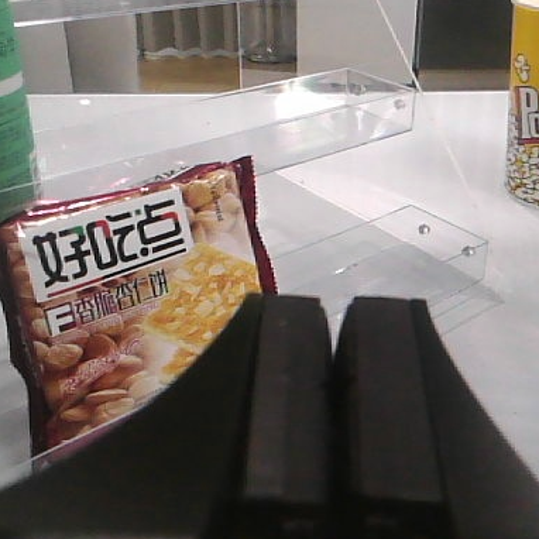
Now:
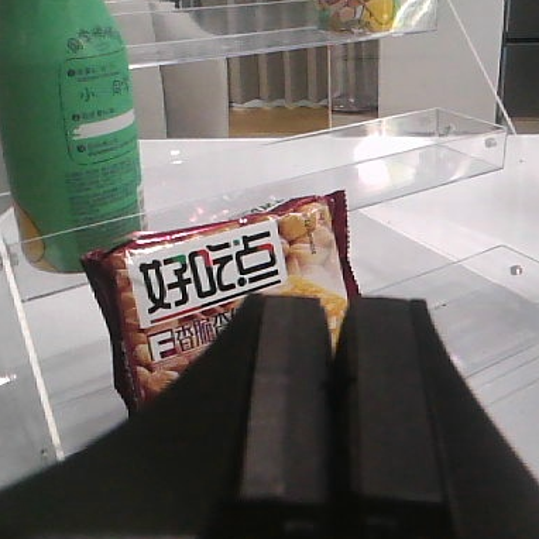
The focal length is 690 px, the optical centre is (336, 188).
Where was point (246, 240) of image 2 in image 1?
[148, 209]
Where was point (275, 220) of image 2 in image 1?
[179, 188]
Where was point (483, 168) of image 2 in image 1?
[392, 130]
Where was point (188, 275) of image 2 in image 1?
[86, 247]
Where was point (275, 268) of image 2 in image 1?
[180, 237]
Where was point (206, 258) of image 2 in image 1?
[106, 229]
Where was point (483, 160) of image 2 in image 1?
[393, 121]
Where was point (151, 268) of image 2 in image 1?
[46, 241]
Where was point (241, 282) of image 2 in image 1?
[144, 252]
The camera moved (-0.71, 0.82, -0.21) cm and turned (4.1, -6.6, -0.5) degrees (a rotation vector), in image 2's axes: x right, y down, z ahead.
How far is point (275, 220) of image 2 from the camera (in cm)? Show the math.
Match in image 1: (179, 188)
Lens distortion: small
With the camera's turn undone = (179, 188) rotated by (-4.1, 6.6, 0.5) degrees = (260, 236)
Disparity in y = 236 − 220 = 16 px
Pixels from centre = 236 − 188 = 48 px
Depth = (focal length × move down − pixels from centre × move ahead) ÷ disparity = (690 × 0.82 − 48 × (-0.21)) ÷ 16 = (565.8 − (-10.08)) ÷ 16 = 575.88 ÷ 16 = 36.0 cm
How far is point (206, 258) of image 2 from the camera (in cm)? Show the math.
Match in image 1: (106, 229)
Lens distortion: small
With the camera's turn undone = (106, 229) rotated by (-4.1, 6.6, 0.5) degrees = (190, 275)
Disparity in y = 275 − 258 = 17 px
Pixels from centre = 275 − 188 = 87 px
Depth = (focal length × move down − pixels from centre × move ahead) ÷ disparity = (690 × 0.82 − 87 × (-0.21)) ÷ 17 = (565.8 − (-18.27)) ÷ 17 = 584.07 ÷ 17 = 34.4 cm
